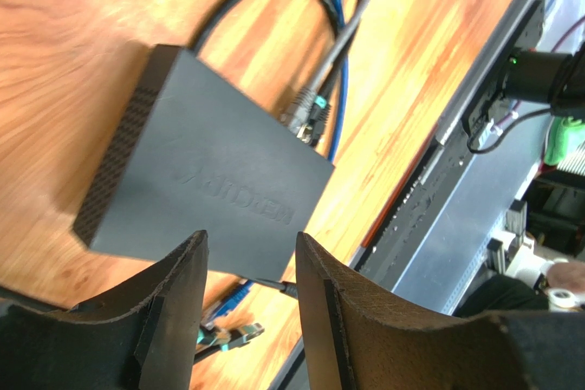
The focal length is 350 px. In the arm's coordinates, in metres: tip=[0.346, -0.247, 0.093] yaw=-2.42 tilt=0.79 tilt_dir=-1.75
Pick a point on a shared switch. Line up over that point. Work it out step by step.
Shared switch: pixel (210, 179)
Going straight down, the gripper lands at: (191, 202)
Gap right in the image: about 0.012 m
Gap up in the image: about 0.011 m
Image right, in the arm's axes = (cos(yaw), sin(yaw)) = (cos(-2.42), sin(-2.42)) = (-0.751, -0.661)
Image up, in the arm's axes = (-sin(yaw), cos(yaw)) = (0.661, -0.751)
Move = gap right * image right + gap up * image up = 0.012 * (-0.751, -0.661) + 0.011 * (0.661, -0.751) = (-0.002, -0.016) m
Goal = tip + move = (0.346, -0.247) + (-0.002, -0.016) = (0.344, -0.263) m
Length of the move = sqrt((-0.002)^2 + (-0.016)^2) = 0.016 m
Lined up to begin with (within 0.02 m)? 0.016 < 0.02, so yes
